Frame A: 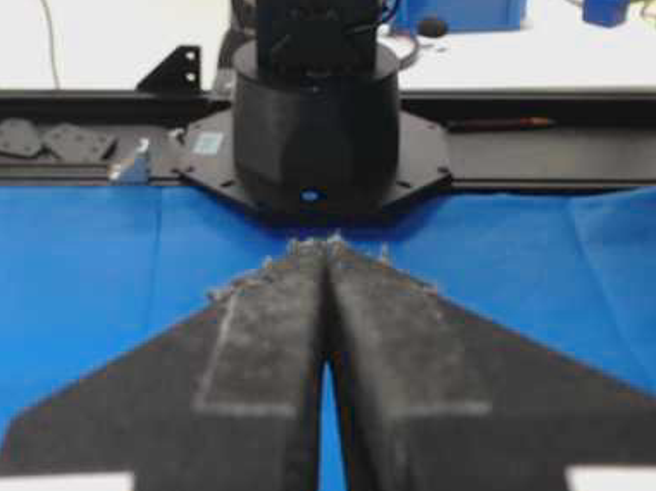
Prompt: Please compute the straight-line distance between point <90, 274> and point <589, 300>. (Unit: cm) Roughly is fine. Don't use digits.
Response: thirty centimetres

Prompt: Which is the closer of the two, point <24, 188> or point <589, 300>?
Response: point <589, 300>

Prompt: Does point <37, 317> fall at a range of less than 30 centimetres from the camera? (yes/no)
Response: no

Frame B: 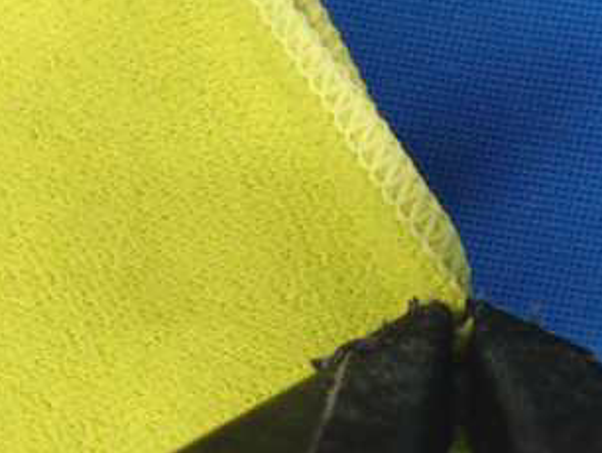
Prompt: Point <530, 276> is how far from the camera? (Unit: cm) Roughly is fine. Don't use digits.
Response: twenty-three centimetres

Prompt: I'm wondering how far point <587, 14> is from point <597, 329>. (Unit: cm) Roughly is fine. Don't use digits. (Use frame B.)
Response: six centimetres

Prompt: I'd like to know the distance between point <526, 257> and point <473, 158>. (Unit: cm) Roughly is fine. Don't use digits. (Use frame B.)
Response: two centimetres

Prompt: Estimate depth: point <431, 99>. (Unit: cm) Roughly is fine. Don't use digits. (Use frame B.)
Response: twenty-three centimetres

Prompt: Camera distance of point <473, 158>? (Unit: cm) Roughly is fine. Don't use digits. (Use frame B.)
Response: twenty-three centimetres

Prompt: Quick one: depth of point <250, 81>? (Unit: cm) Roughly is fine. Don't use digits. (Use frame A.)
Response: sixty-seven centimetres

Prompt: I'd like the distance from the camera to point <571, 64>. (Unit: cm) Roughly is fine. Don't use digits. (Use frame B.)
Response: twenty-three centimetres

